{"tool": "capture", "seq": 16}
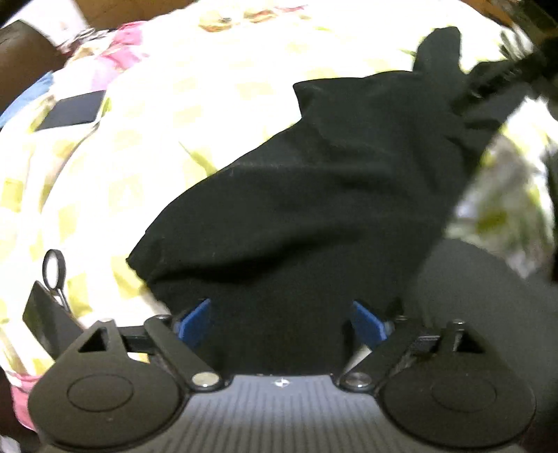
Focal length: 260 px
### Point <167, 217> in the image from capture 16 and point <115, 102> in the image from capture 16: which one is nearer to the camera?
point <167, 217> in the image from capture 16

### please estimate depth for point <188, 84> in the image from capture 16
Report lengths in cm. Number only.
39.8

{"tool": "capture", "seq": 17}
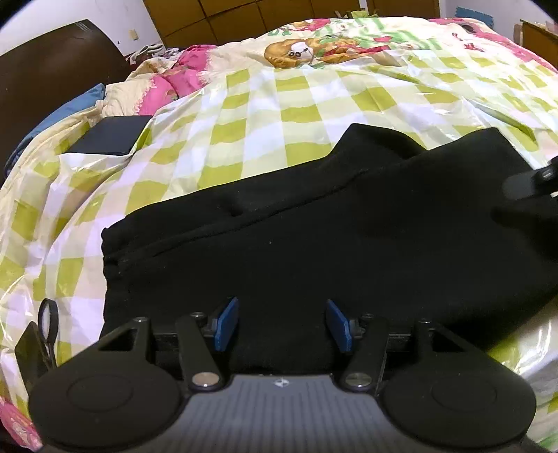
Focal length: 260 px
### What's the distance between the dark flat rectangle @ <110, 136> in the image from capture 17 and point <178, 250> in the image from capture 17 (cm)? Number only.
46.2

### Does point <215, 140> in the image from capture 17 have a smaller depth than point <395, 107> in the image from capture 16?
no

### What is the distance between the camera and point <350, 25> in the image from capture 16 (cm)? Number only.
43.6

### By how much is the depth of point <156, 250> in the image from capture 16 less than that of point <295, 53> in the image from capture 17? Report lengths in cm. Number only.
35.1

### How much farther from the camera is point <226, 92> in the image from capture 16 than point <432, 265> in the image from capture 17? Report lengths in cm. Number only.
21.2

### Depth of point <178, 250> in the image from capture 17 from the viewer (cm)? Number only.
19.9

